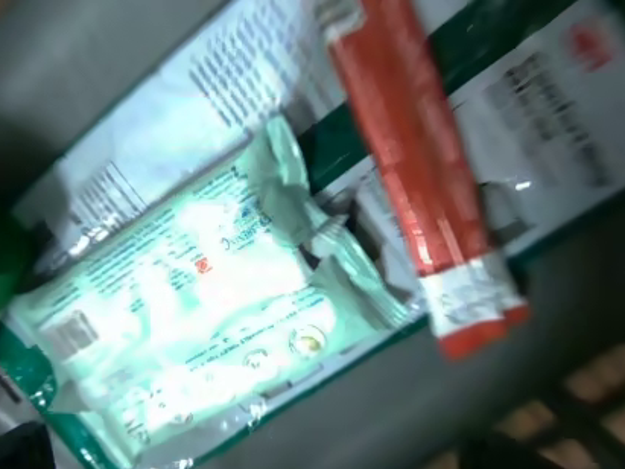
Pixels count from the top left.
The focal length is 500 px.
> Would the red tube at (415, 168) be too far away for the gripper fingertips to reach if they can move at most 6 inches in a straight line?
No.
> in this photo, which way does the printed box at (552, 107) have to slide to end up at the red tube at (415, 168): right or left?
Left.
